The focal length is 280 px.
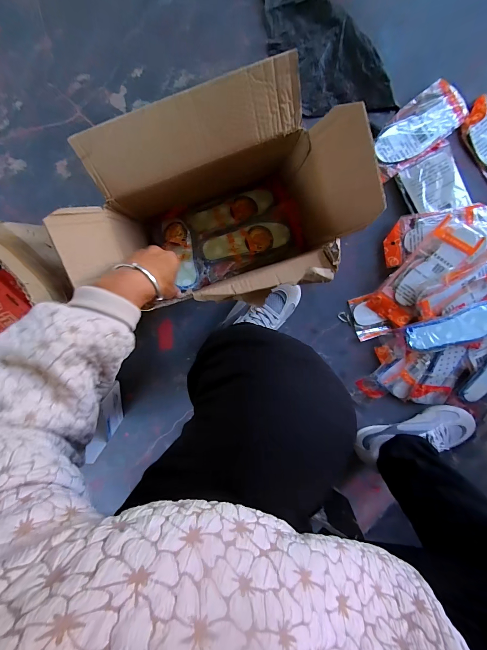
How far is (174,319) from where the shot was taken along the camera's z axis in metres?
0.606

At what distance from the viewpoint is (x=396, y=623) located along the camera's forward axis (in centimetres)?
15.7

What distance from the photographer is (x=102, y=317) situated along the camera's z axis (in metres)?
0.265

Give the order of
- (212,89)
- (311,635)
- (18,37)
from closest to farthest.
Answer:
(311,635) < (212,89) < (18,37)

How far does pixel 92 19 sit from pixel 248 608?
81.7 cm

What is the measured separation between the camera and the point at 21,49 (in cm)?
52.2

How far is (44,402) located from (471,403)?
30.17 inches

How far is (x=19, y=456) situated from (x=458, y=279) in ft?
2.225

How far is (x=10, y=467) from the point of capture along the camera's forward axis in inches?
6.76

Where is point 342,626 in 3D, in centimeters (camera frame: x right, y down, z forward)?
(4.9, 15.1, 14.2)

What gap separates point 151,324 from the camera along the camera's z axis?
59.0 cm

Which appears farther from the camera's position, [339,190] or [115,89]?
[115,89]

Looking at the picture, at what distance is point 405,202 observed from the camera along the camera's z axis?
549 millimetres

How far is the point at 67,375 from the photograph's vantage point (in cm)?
23.6

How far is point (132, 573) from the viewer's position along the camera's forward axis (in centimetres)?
10.7

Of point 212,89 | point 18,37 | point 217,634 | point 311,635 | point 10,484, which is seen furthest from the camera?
point 18,37

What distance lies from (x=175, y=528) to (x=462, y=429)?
26.94 inches

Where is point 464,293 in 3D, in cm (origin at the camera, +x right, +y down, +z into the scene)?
(42.6, -6.0, 54.9)

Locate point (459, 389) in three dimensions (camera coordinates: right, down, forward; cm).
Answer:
(47.3, 14.2, 62.4)

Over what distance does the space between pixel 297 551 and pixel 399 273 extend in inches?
21.33

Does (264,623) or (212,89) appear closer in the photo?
(264,623)

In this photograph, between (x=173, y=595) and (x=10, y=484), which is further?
(x=10, y=484)

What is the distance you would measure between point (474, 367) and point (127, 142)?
29.27 inches
